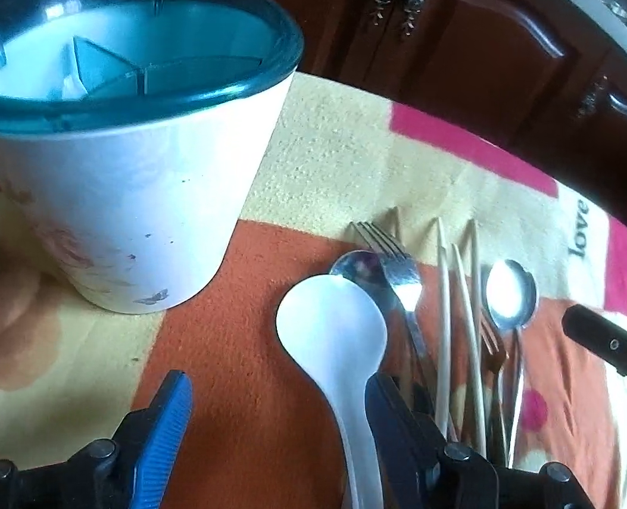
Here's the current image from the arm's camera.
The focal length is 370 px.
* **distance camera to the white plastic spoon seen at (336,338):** 17.2 centimetres.
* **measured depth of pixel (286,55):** 10.0 centimetres.
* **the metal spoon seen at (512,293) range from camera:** 23.4 centimetres.
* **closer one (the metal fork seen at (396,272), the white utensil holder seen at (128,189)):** The white utensil holder.
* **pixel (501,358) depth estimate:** 19.2 centimetres.
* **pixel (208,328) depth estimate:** 16.5 centimetres.
